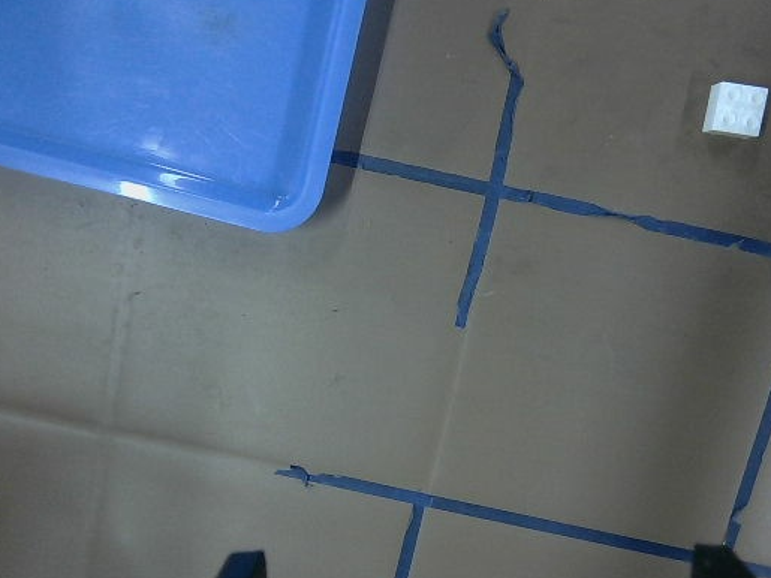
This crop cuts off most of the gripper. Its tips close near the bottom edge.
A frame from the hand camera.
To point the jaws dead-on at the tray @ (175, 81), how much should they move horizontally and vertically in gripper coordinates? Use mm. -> Shift 187 mm to the left and 190 mm up.
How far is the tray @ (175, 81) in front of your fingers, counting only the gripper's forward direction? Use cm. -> That'd be 34.4 cm.
